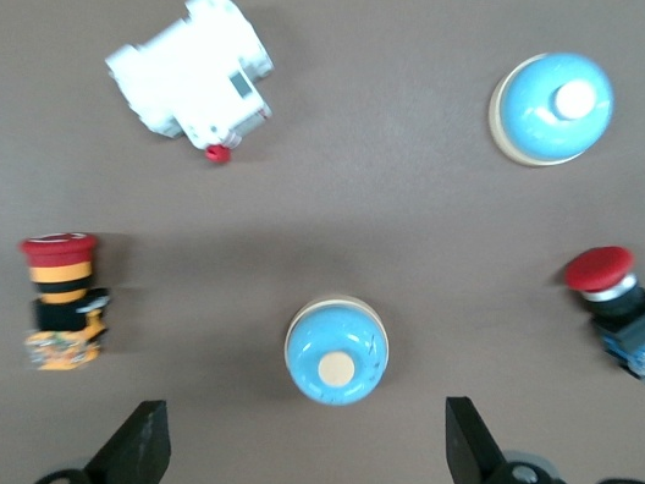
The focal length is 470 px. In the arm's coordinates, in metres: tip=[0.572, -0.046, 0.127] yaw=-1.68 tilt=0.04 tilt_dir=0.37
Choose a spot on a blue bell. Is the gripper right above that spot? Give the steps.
Blue bell: pixel (337, 352)
Spot straight below the gripper: (320, 326)
Gap right in the image ≈ 0.011 m
Gap up in the image ≈ -0.014 m
Image right, in the arm's axes = (cos(yaw), sin(yaw)) = (cos(-1.68), sin(-1.68)) = (-0.109, -0.994)
Image up, in the arm's axes = (-sin(yaw), cos(yaw)) = (0.994, -0.109)
Move = gap right · image right + gap up · image up = 0.011 · (-0.109, -0.994) + (-0.014) · (0.994, -0.109) = (-0.015, -0.009) m
Target = tip + move = (0.572, -0.046) + (-0.015, -0.009) = (0.557, -0.055) m
Distance to move = √((-0.015)² + (-0.009)²) = 0.017 m
Lined up (within 0.02 m)? 0.017 < 0.02, so yes
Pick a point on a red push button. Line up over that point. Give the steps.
Red push button: pixel (626, 303)
Spot straight below the gripper: (320, 326)
Gap right in the image ≈ 0.174 m
Gap up in the image ≈ 0.010 m
Image right, in the arm's axes = (cos(yaw), sin(yaw)) = (cos(-1.68), sin(-1.68)) = (-0.109, -0.994)
Image up, in the arm's axes = (-sin(yaw), cos(yaw)) = (0.994, -0.109)
Move = gap right · image right + gap up · image up = 0.174 · (-0.109, -0.994) + 0.010 · (0.994, -0.109) = (-0.009, -0.174) m
Target = tip + move = (0.572, -0.046) + (-0.009, -0.174) = (0.563, -0.220) m
Distance to move = √((-0.009)² + (-0.174)²) = 0.174 m
Lined up to begin with (within 0.02 m)? 0.174 ≥ 0.02, so no
